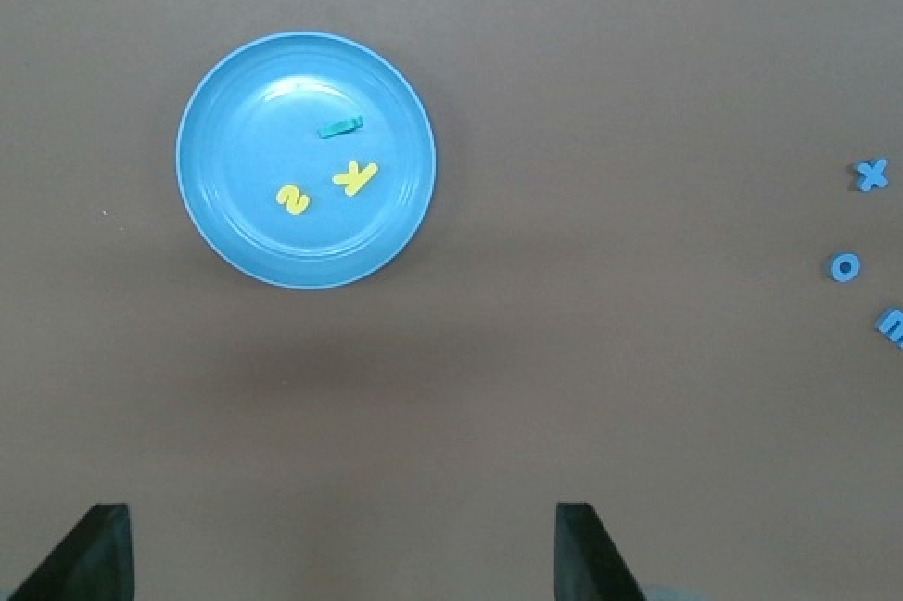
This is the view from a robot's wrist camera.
### Could you estimate how far the blue plate seen at (305, 147) is from the fingertips of the gripper in inches? Round it. Reply in plain English.
Distance from the claw tips to the blue plate seen at (305, 147) is estimated at 17 inches.

